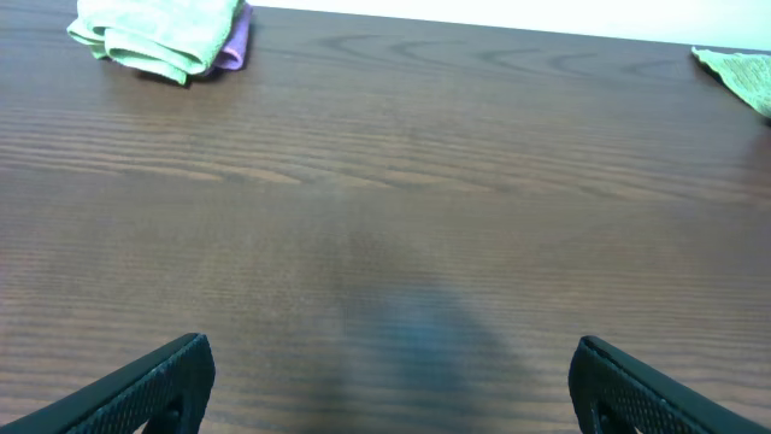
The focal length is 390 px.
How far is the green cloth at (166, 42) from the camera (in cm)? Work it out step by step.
Physical size ~ 13.0 cm
Opposite edges: (78, 42), (224, 42)
Apparent size = 224 - 78 = 146 px
Depth = focal length * physical size / apparent size = 390 * 13.0 / 146 = 34.7 cm
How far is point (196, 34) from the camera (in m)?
0.372
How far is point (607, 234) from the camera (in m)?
0.307
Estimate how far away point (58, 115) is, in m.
0.339
